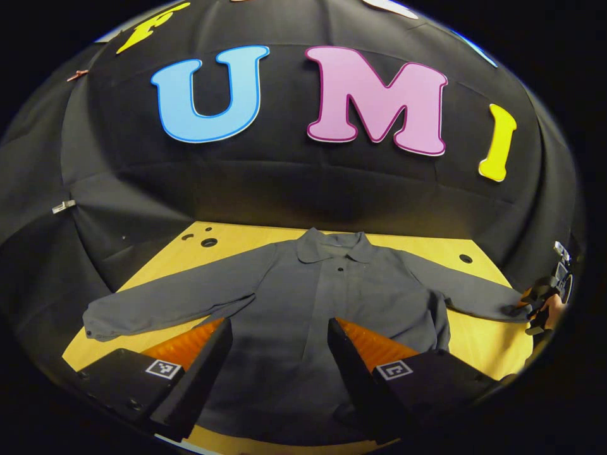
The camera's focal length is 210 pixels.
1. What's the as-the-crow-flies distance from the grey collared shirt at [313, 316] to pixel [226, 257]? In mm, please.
298 mm
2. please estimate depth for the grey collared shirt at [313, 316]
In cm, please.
34.6 cm
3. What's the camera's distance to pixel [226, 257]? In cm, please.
51.2 cm
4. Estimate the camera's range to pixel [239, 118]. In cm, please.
40.5 cm
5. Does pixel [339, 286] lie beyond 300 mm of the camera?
yep
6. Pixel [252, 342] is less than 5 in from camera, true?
nope
